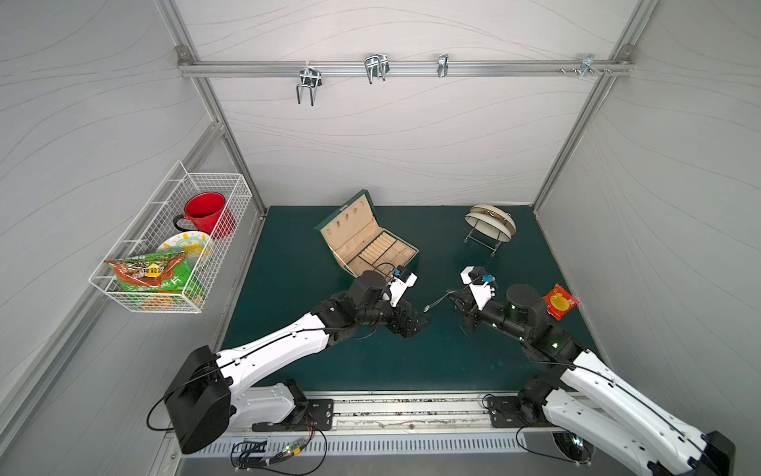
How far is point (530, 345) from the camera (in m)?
0.565
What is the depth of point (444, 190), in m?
1.224
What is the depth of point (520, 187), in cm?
121.4
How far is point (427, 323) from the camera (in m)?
0.701
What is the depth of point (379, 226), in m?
1.092
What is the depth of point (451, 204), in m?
1.262
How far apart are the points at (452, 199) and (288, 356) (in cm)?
94.8
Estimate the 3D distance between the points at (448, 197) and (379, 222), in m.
0.345
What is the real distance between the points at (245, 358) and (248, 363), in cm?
0.9
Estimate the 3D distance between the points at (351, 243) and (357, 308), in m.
0.438
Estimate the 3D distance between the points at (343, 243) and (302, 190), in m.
0.359
